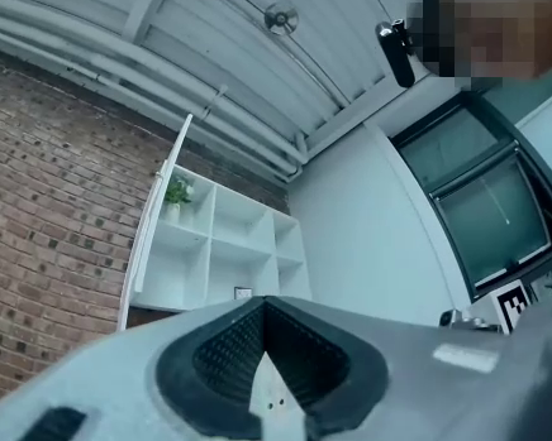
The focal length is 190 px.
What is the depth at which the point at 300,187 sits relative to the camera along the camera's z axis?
2.002 m

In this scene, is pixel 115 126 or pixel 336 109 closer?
pixel 115 126

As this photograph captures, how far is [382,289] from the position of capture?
1.145 metres

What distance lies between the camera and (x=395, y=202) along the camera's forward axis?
1243 mm

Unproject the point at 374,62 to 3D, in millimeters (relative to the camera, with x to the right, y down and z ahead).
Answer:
(896, -1356, 1276)

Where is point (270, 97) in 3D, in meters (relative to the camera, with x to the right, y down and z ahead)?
(-0.034, -1.110, 1.530)

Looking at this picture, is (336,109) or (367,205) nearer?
(367,205)

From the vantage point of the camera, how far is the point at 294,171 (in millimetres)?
1813

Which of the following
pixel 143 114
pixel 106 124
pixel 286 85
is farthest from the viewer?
pixel 286 85

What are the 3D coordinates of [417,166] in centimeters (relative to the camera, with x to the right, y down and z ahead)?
(126.8, -46.2, 148.0)

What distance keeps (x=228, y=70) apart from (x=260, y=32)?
0.395m

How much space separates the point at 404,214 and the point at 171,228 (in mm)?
1381

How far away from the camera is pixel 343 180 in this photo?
5.345 feet

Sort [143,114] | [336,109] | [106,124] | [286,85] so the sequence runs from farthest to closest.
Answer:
1. [336,109]
2. [286,85]
3. [143,114]
4. [106,124]

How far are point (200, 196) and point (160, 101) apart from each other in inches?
32.76

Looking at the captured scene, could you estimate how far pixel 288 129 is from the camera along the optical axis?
6.070 ft

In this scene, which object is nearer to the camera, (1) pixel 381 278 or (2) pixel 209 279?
(2) pixel 209 279

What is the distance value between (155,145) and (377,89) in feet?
6.385

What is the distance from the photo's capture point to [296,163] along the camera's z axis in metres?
1.816

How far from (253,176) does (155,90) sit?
1.133 metres

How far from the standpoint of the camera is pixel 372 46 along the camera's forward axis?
1.149 metres

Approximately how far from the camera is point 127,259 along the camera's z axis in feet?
2.548

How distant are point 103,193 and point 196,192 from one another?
1.723 feet
